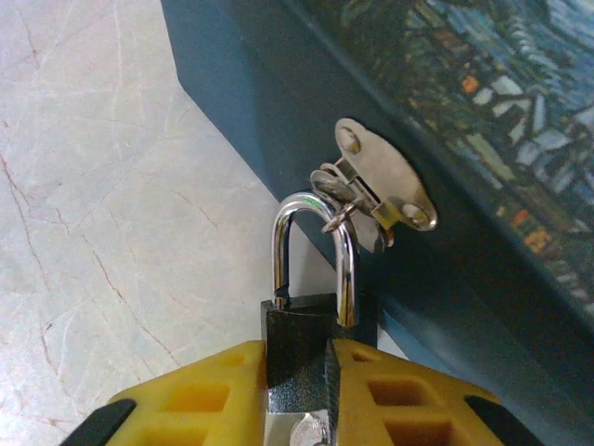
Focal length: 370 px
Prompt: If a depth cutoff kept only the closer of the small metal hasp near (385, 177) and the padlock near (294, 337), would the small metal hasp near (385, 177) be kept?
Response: yes

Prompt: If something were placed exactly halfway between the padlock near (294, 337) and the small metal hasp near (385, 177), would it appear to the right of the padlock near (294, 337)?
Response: yes

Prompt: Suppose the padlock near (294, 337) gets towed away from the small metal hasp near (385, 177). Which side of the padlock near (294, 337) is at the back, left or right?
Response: right

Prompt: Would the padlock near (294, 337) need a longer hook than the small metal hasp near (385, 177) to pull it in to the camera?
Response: yes

